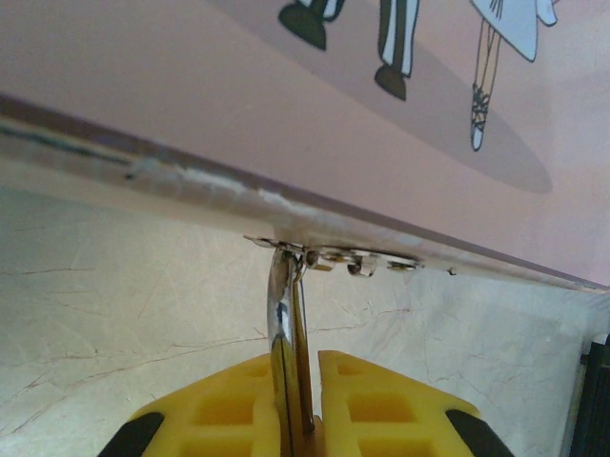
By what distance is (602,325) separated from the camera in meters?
0.489

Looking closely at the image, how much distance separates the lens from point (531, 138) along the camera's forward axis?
74 millimetres

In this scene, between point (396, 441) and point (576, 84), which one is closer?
point (396, 441)

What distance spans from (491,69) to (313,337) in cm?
13.0

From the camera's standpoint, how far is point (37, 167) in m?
0.033

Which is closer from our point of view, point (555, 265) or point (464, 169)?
point (464, 169)

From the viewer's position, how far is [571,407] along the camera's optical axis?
16.96 inches

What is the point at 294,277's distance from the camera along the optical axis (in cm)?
6.7

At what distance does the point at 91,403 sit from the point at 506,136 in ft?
0.427

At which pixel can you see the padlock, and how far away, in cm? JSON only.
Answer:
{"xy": [303, 400], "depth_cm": 6.8}

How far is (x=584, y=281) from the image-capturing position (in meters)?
0.101

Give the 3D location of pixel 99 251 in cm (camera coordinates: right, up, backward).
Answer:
(-5.9, -0.7, -11.0)

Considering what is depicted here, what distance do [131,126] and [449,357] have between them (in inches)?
10.14

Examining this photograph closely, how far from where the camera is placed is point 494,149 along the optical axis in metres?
0.065

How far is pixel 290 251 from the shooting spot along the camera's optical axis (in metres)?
0.065

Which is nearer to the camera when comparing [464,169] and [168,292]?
[464,169]

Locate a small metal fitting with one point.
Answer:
(334, 257)

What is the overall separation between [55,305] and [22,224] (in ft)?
0.079

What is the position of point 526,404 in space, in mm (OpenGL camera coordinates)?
(210, -162, -343)
